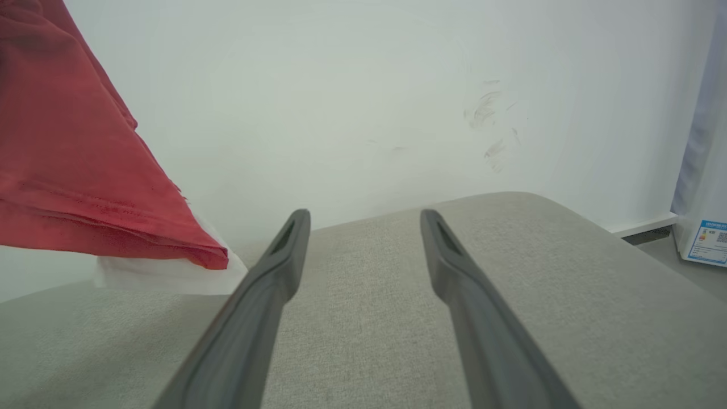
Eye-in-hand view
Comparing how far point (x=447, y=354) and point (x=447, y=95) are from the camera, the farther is point (x=447, y=95).
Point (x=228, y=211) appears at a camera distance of 0.618 metres.
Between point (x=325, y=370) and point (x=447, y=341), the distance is 0.105 metres.
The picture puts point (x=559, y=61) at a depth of 0.545 metres.
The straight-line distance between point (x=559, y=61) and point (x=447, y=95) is 0.238 metres.
